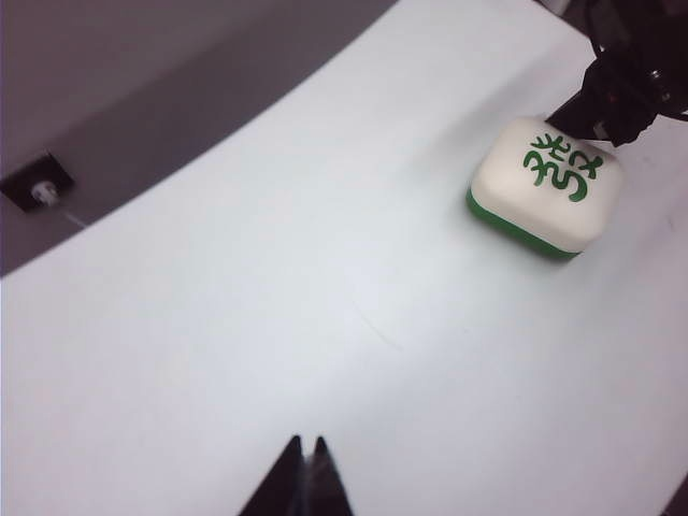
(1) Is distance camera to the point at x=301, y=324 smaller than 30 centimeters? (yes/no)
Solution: no
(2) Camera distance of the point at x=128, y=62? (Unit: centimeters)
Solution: 75.0 centimeters
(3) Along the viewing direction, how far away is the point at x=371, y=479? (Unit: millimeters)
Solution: 338 millimeters
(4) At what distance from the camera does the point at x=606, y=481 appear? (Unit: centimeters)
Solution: 34.2 centimeters
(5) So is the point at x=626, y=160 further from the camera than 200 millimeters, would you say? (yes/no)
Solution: yes
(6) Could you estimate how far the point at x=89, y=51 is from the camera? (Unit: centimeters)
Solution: 69.0 centimeters
